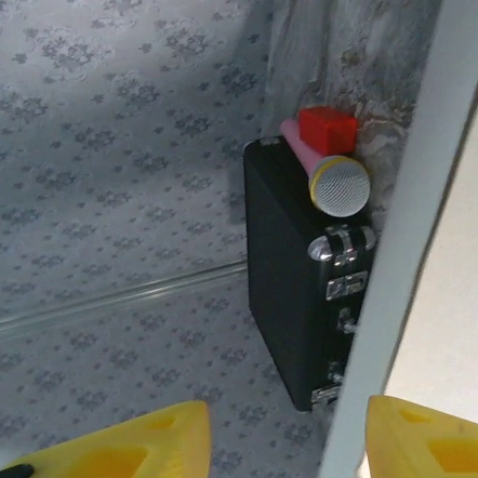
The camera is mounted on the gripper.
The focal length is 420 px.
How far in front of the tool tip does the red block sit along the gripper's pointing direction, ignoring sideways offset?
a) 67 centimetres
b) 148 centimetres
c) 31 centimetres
c
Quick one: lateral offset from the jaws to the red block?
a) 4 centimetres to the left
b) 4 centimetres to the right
b
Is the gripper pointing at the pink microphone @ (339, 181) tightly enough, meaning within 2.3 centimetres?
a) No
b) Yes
a
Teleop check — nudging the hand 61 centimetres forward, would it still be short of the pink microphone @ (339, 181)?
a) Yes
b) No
b
